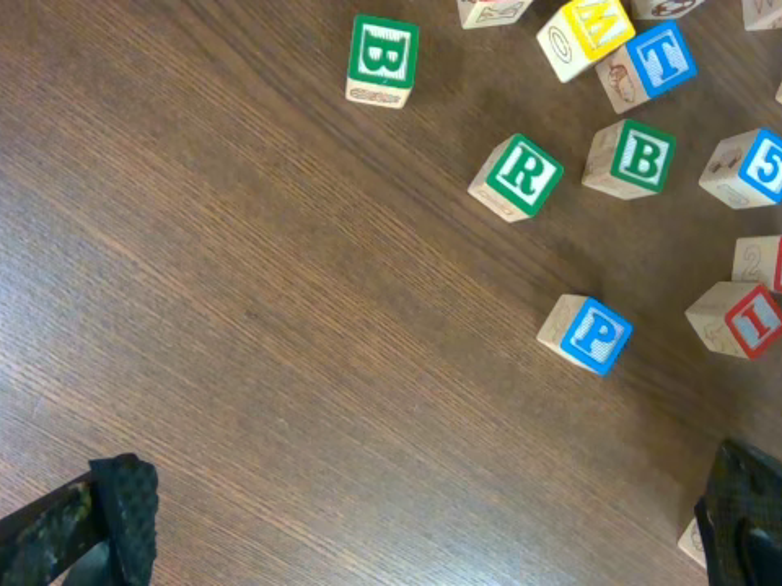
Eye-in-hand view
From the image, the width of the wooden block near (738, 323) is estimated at 4.1 cm.
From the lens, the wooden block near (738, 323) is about 27.8 cm away.
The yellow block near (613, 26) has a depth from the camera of 25.8 cm.
